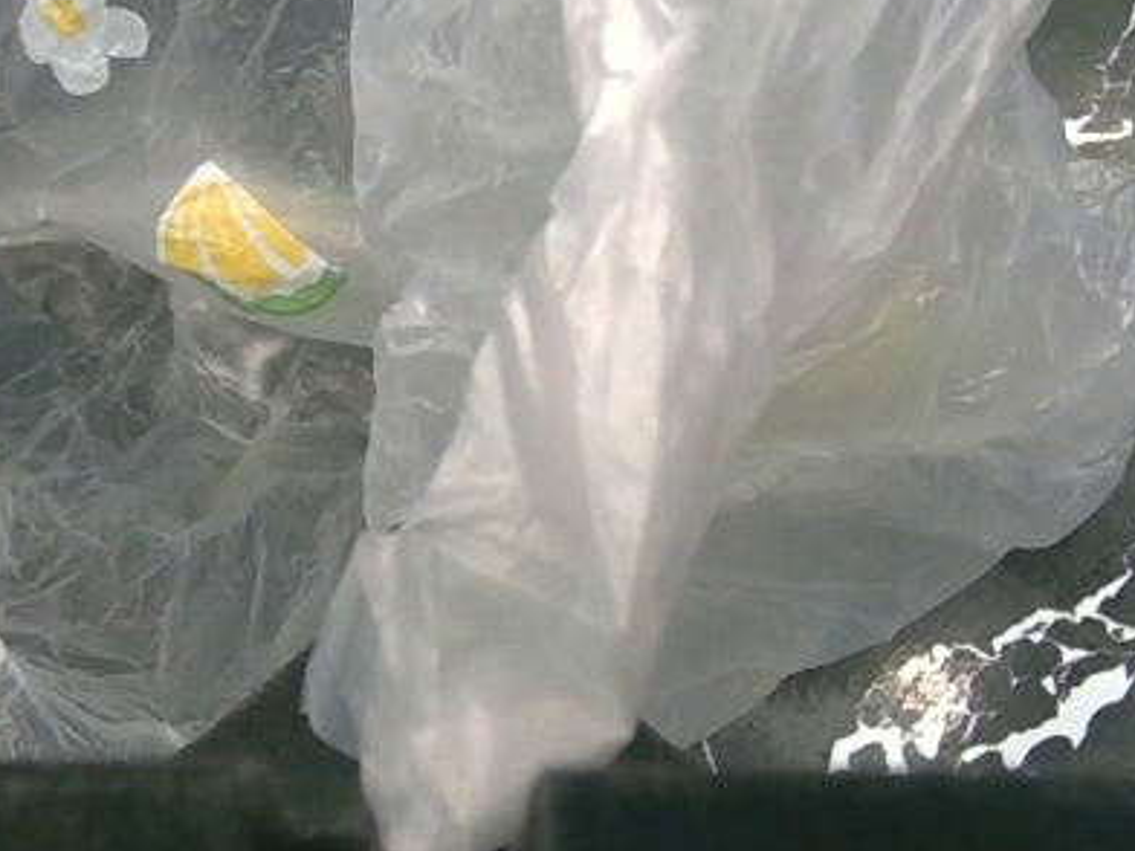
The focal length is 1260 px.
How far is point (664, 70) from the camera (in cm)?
9.4
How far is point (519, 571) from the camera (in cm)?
9.0
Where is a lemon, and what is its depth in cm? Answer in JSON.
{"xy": [224, 241], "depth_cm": 32.0}
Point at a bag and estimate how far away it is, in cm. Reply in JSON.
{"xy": [209, 36], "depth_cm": 31.0}
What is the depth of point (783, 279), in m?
0.098
